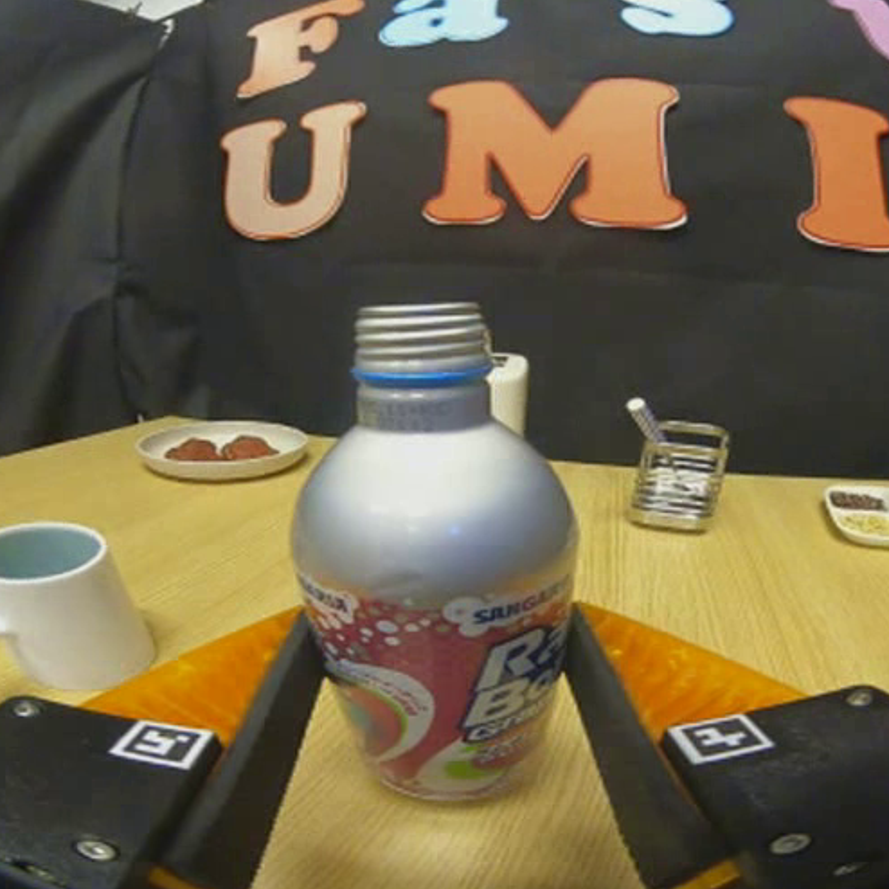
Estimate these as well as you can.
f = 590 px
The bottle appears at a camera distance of 0.103 metres.
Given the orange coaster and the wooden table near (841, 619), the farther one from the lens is the wooden table.
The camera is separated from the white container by 0.524 metres.
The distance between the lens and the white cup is 0.227 metres.
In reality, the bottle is 0.058 metres wide.
